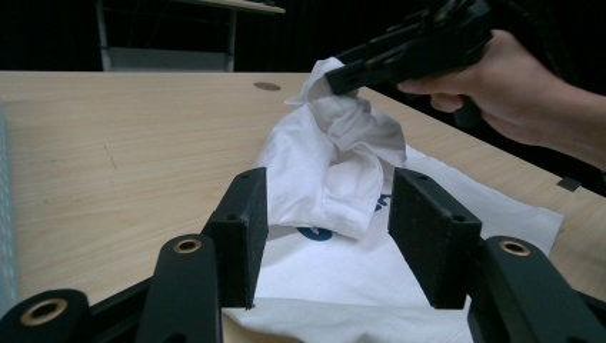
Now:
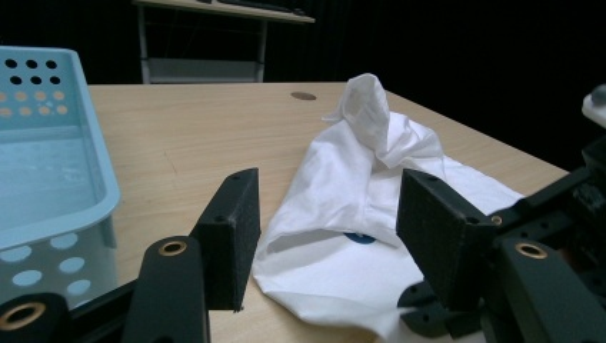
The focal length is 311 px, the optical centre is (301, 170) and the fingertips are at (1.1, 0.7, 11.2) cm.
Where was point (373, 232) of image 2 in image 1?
[332, 225]
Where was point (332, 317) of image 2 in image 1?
[276, 326]
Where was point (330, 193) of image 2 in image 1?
[286, 185]
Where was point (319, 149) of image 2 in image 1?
[276, 134]
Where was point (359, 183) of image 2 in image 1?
[317, 173]
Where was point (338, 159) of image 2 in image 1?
[296, 146]
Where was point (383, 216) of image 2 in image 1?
[342, 207]
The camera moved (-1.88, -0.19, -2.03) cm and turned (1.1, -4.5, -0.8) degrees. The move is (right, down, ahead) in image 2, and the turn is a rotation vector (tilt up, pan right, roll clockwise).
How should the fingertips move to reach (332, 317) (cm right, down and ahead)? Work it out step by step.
Same point in image 1: (276, 326)
Lens distortion: small
Corrected for the turn = (276, 326) rotated by (-1.1, 4.5, 0.8) degrees = (298, 333)
Parallax in x = 298 - 332 = -34 px
Pixels from centre = 298 - 301 = -3 px
Depth = (focal length · move right - pixels from centre · move ahead) / parallax = (311 · (-1.88) - (-3) · (-2.03)) / (-34) = (-584.68 - 6.09) / (-34) = -590.77 / (-34) = 17.4 cm
Right of the camera = (x - centre x) · depth / focal length = (332 - 301) · 17.4 / 311 = 1.7 cm
Down from the camera = (y - centre y) · depth / focal length = (317 - 170) · 17.4 / 311 = 8.2 cm
From the fingertips = (right, down, depth) - fingertips = (1.7, 8.2, 17.4) - (1.1, 0.7, 11.2) = (0.6, 7.5, 6.2) cm
If I closed now, would that point be between the fingertips? no
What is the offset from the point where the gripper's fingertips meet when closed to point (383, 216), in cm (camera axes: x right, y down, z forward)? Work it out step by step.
Same point in image 1: (342, 207)
Lens distortion: small
Corrected for the turn = (342, 207) rotated by (-1.1, 4.5, 0.8) degrees = (367, 214)
Parallax in x = 367 - 383 = -16 px
Pixels from centre = 367 - 301 = 66 px
Depth = (focal length · move right - pixels from centre · move ahead) / parallax = (311 · (-1.88) - 66 · (-2.03)) / (-16) = (-584.68 - (-133.98)) / (-16) = -450.7 / (-16) = 28.2 cm
Right of the camera = (x - centre x) · depth / focal length = (383 - 301) · 28.2 / 311 = 7.4 cm
Down from the camera = (y - centre y) · depth / focal length = (216 - 170) · 28.2 / 311 = 4.2 cm
From the fingertips = (right, down, depth) - fingertips = (7.4, 4.2, 28.2) - (1.1, 0.7, 11.2) = (6.3, 3.5, 17.0) cm
If I closed now, would that point be between the fingertips? no
